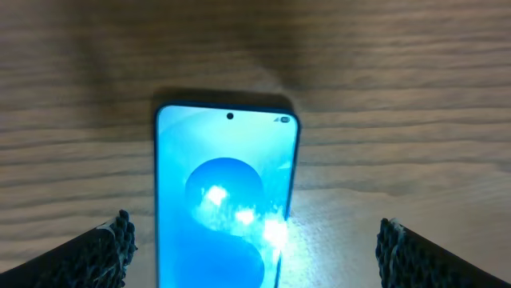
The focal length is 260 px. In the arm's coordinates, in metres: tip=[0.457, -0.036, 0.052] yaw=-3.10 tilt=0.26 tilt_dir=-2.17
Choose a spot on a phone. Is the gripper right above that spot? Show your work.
Phone: at (226, 145)
Spot straight below the gripper: (241, 183)
Error right in the image ≈ -0.008 m
Error up in the image ≈ 0.022 m
Image right, in the arm's axes = (cos(yaw), sin(yaw)) = (cos(-3.10), sin(-3.10)) = (-0.999, -0.042)
Image up, in the arm's axes = (-sin(yaw), cos(yaw)) = (0.042, -0.999)
Move = error right × image right + error up × image up = -0.008 × (-0.999, -0.042) + 0.022 × (0.042, -0.999) = (0.009, -0.022) m
Target = tip + move = (0.457, -0.036) + (0.009, -0.022) = (0.466, -0.058) m
Distance to move = √(0.009² + (-0.022)²) = 0.024 m
Lined up (within 0.02 m)? 0.024 ≥ 0.02, so no
